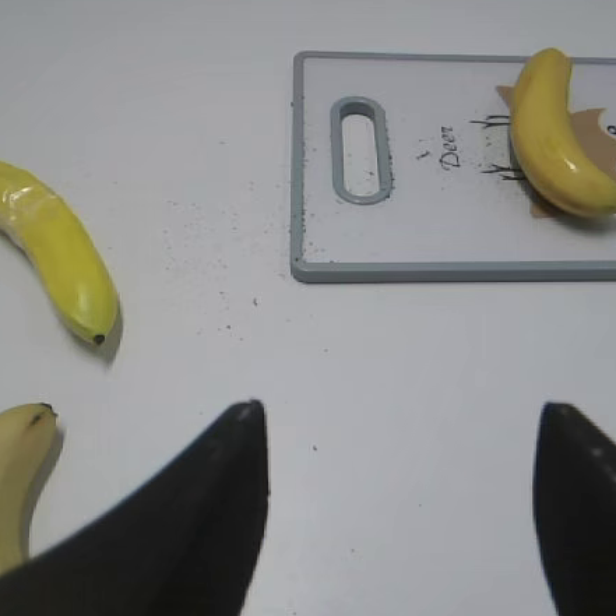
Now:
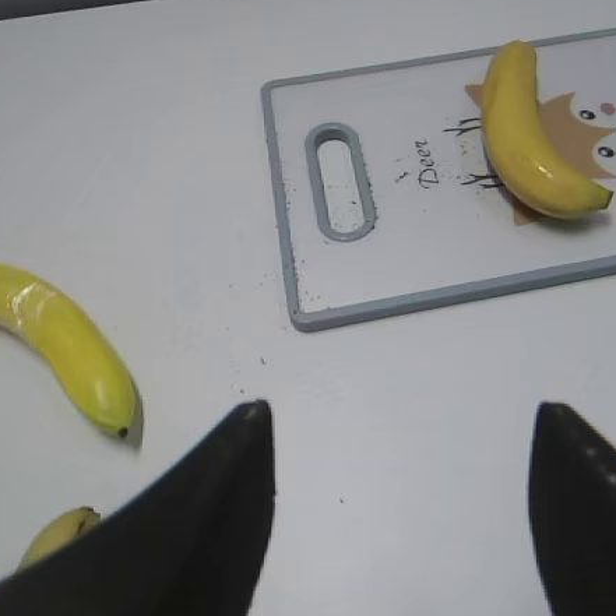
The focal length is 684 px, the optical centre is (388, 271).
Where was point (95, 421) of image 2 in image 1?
[72, 323]
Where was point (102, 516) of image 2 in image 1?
[58, 426]
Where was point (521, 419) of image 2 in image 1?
[515, 400]
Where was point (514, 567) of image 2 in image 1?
[489, 544]
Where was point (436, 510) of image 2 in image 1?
[414, 474]
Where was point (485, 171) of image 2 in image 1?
[507, 163]
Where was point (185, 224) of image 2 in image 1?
[197, 164]
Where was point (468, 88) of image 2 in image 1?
[499, 88]
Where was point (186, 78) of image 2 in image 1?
[222, 36]
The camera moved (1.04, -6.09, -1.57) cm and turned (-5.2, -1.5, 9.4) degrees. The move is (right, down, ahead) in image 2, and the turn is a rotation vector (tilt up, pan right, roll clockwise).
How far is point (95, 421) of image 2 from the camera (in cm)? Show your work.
Same point in image 1: (72, 323)
Lens distortion: small
Without the rotation = (72, 323) rotated by (5.2, 1.5, -9.4) degrees = (103, 309)
Parallax in y = 309 - 421 = -112 px
Pixels from centre = 309 - 271 = 38 px
Depth = (focal length × move down - pixels from centre × move ahead) / parallax = (684 × (-6.09) - 38 × (-1.57)) / (-112) = (-4165.56 - (-59.66)) / (-112) = -4105.9 / (-112) = 36.7 cm
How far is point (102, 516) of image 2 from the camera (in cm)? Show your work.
Same point in image 1: (58, 426)
Lens distortion: small
Without the rotation = (58, 426) rotated by (5.2, 1.5, -9.4) degrees = (110, 409)
Parallax in y = 409 - 516 = -107 px
Pixels from centre = 409 - 271 = 138 px
Depth = (focal length × move down - pixels from centre × move ahead) / parallax = (684 × (-6.09) - 138 × (-1.57)) / (-107) = (-4165.56 - (-216.66)) / (-107) = -3948.9 / (-107) = 36.9 cm
